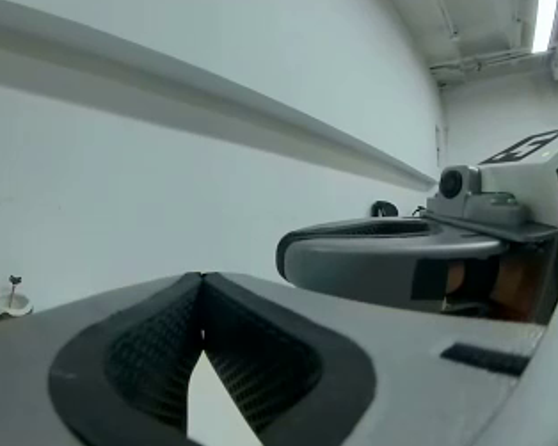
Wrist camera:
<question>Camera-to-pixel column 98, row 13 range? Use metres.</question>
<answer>About 0.393 metres from the camera.</answer>
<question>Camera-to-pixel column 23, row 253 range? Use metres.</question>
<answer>About 0.502 metres from the camera.</answer>
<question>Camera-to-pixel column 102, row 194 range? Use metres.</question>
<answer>About 0.635 metres from the camera.</answer>
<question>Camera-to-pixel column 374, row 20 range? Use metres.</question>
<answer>About 1.780 metres from the camera.</answer>
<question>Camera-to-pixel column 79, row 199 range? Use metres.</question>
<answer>About 0.588 metres from the camera.</answer>
